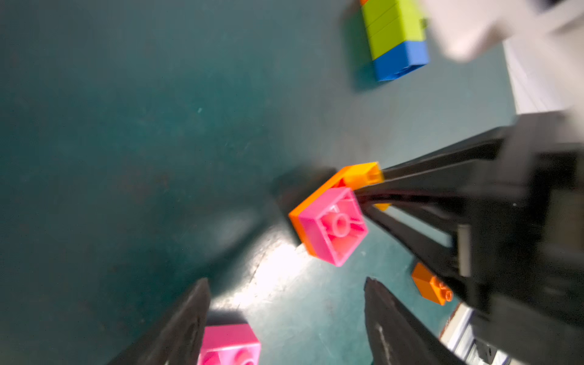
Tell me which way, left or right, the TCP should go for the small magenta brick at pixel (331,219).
Right for the small magenta brick at pixel (331,219).
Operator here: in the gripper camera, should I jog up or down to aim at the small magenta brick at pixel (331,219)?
Up in the wrist-cam view.
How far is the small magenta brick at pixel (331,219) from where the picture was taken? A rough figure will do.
The depth is 0.12 m.
